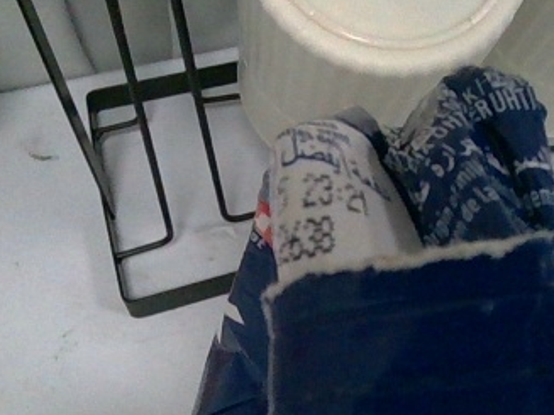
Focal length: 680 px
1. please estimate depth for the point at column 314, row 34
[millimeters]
Around 165mm.
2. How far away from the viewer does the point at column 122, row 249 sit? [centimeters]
Around 30.3cm.
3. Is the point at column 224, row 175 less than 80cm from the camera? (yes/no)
Yes.
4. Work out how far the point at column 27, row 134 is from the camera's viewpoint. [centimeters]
Around 35.1cm.
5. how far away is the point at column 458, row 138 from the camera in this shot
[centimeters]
Around 6.3cm.
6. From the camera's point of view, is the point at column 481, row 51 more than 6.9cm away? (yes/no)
Yes.
